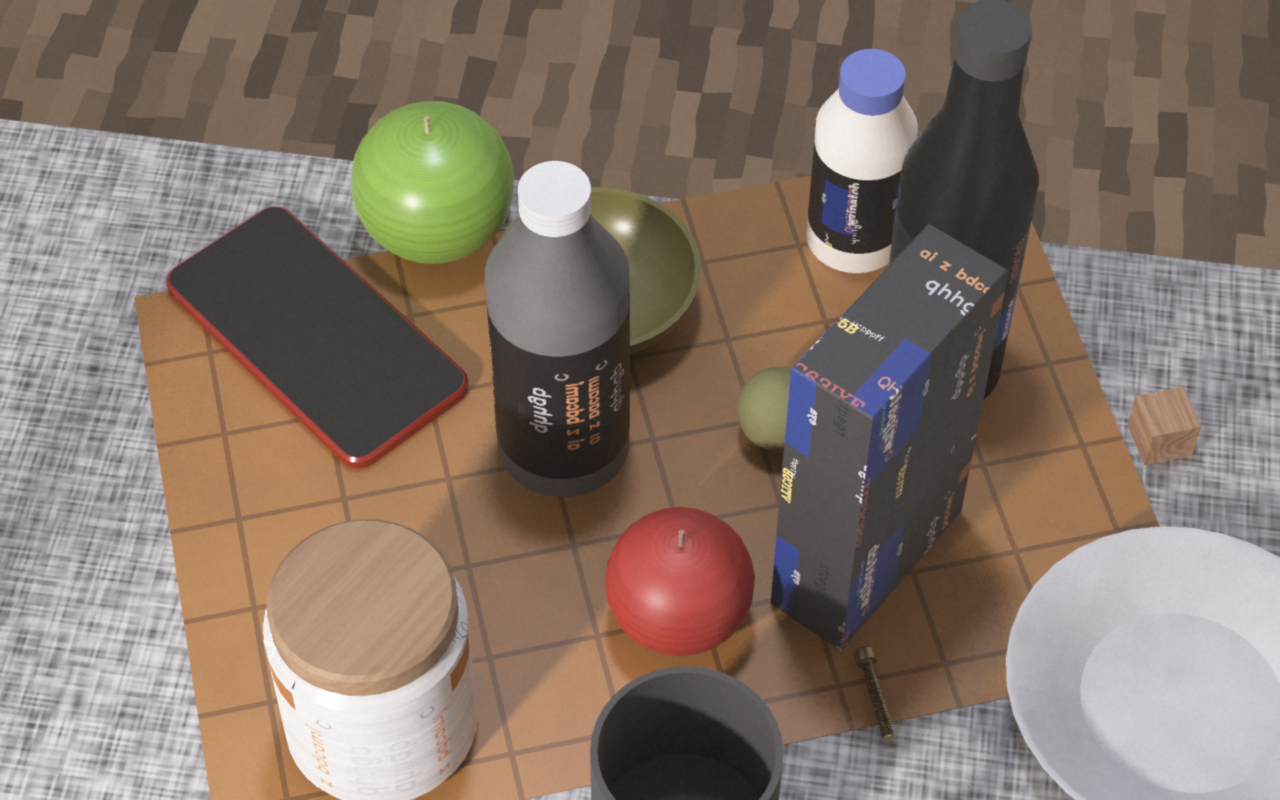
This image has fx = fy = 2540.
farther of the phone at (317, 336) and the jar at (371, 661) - the phone
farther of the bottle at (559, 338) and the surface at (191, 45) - the surface at (191, 45)
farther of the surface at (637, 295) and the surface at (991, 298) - the surface at (637, 295)
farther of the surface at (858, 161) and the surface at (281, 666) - the surface at (858, 161)
